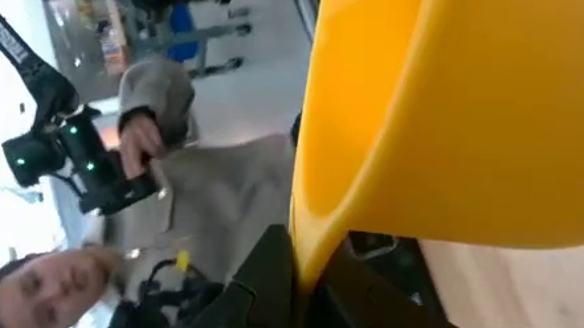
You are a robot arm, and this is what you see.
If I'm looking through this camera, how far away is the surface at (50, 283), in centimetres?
67.4 centimetres
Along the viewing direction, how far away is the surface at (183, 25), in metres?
3.223 metres
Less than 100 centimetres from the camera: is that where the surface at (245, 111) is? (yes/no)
no
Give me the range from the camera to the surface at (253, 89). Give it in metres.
3.126 metres
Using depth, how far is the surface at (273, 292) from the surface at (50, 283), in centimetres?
74.7 centimetres
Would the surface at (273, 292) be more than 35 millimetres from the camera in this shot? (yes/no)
yes
